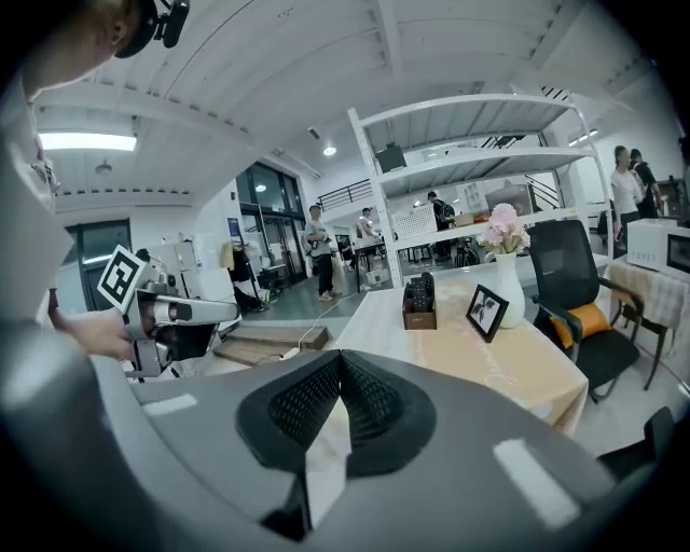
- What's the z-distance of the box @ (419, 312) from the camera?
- 478 mm.
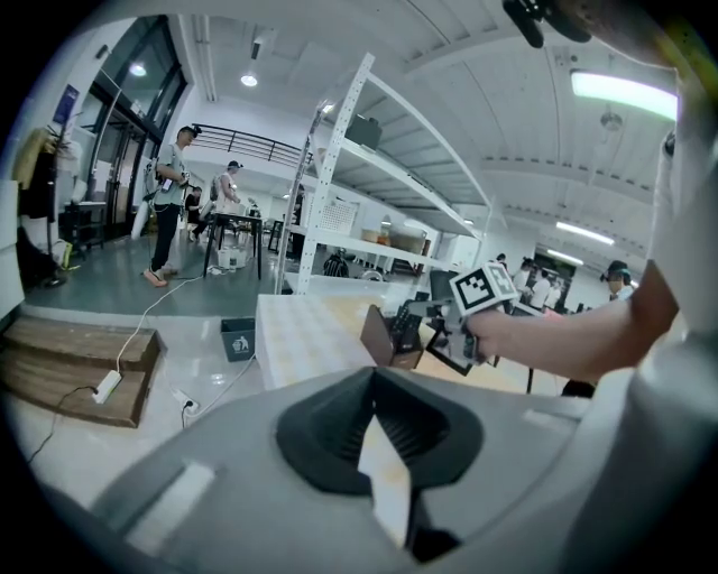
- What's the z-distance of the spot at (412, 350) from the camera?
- 399 mm.
